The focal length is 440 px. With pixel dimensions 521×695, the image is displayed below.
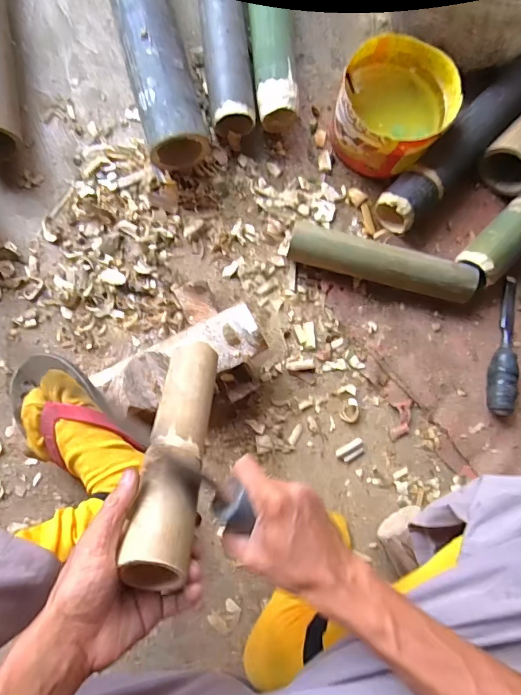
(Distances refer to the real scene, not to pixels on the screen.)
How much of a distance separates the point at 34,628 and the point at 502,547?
1.185 ft

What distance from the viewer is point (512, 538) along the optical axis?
1.234 feet

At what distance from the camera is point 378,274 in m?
0.575

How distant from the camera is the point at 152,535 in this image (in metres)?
0.317

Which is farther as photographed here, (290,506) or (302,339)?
(302,339)

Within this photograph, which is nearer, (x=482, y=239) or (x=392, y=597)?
(x=392, y=597)

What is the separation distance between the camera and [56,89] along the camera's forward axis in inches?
23.60

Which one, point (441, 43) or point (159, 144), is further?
point (441, 43)

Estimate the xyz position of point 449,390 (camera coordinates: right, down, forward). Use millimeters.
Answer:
(260, 60, 610)

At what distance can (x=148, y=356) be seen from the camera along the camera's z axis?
1.732 feet

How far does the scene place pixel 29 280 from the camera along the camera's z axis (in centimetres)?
57.5

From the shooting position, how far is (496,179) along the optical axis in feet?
2.124

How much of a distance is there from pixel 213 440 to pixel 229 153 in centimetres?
39.7

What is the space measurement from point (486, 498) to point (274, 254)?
39.0cm

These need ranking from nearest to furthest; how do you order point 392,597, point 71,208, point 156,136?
point 392,597, point 156,136, point 71,208

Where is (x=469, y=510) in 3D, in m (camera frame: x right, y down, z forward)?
(0.199, 0.154, 0.421)

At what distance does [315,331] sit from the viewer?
2.012 feet

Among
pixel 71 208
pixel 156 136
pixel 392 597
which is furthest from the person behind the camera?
pixel 71 208

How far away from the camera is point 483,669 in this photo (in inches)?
11.67

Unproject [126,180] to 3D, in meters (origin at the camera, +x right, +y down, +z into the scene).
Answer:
(-0.180, -0.226, 0.596)

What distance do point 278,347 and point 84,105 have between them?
0.425 m

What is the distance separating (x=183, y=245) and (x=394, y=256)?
281mm

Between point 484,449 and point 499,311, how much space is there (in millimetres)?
195
